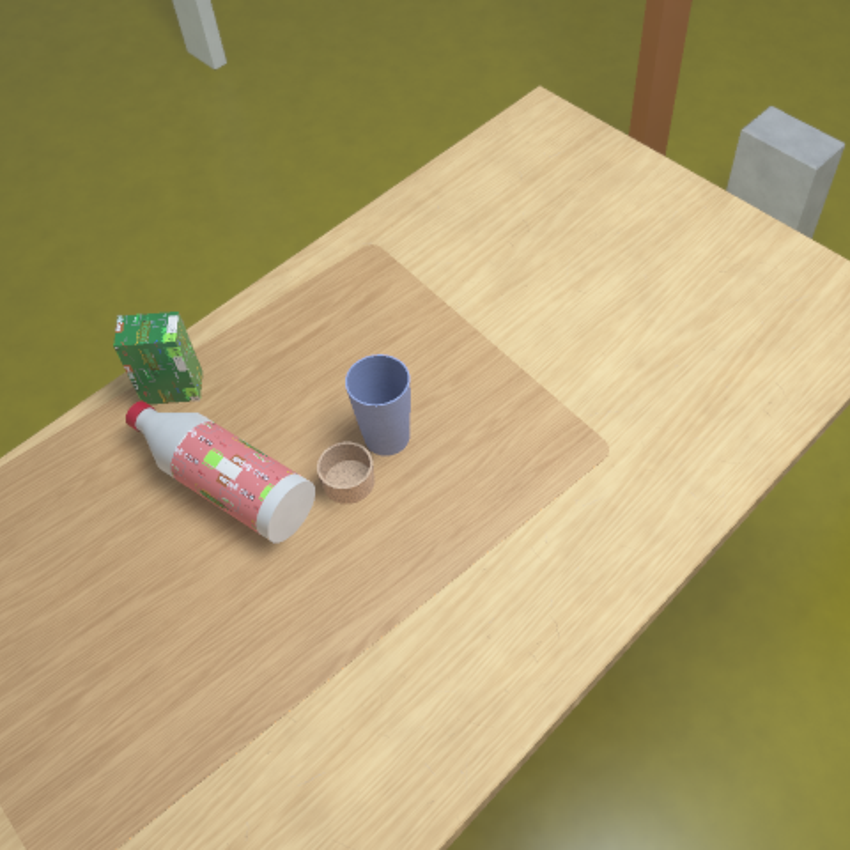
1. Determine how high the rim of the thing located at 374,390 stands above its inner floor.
9 centimeters
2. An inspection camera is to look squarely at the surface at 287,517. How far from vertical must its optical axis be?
90 deg
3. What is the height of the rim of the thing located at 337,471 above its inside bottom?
3 centimeters
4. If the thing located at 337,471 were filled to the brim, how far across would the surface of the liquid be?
5 centimeters
